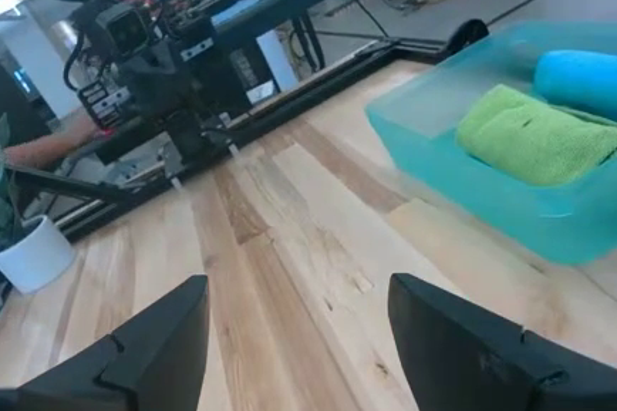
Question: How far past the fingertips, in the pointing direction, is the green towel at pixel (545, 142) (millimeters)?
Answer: 229 millimeters.

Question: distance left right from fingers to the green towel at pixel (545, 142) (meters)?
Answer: Right: 0.20 meters.

